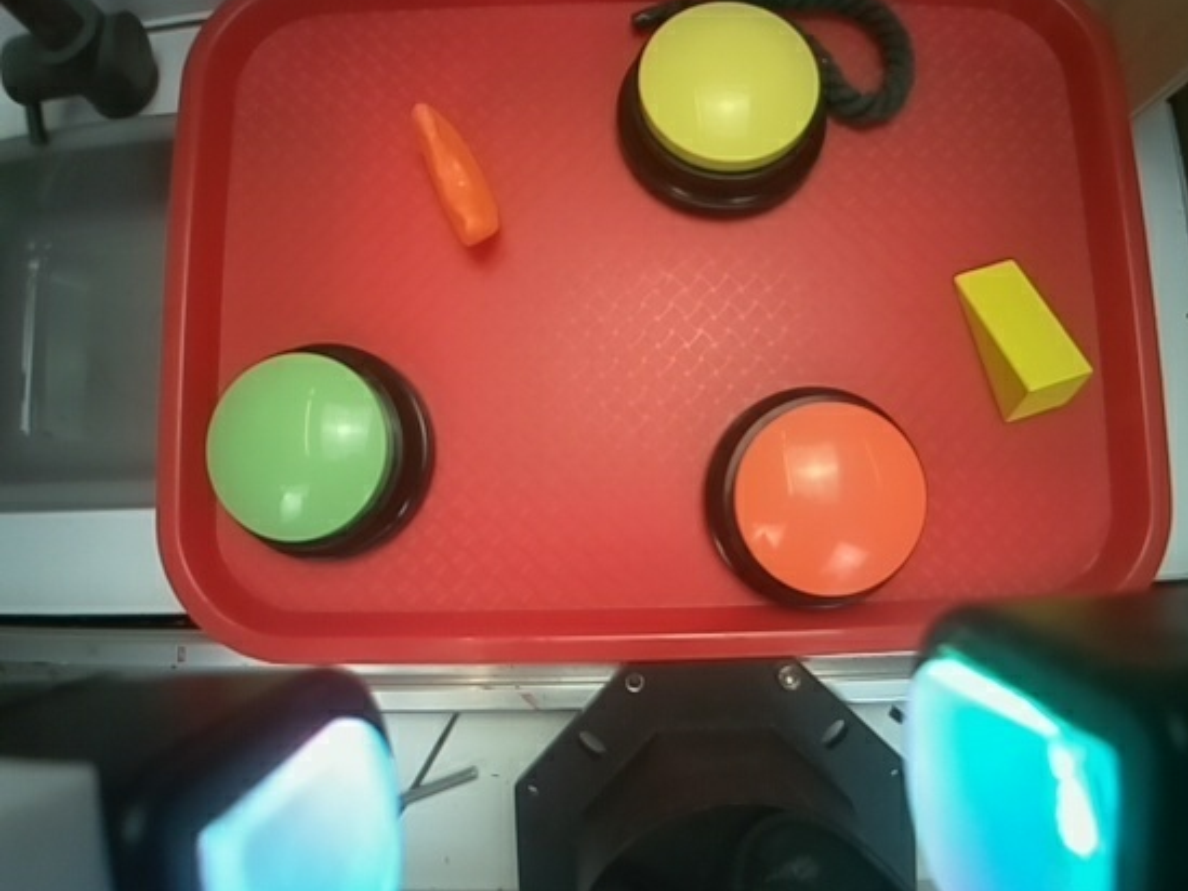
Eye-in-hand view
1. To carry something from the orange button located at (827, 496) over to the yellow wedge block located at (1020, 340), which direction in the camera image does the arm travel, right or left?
Right
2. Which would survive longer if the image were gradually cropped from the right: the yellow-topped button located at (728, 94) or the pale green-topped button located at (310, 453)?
The pale green-topped button
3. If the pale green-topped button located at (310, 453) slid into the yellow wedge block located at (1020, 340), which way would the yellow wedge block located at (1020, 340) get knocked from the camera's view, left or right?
Right
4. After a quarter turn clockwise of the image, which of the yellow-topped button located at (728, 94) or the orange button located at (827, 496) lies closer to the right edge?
The yellow-topped button
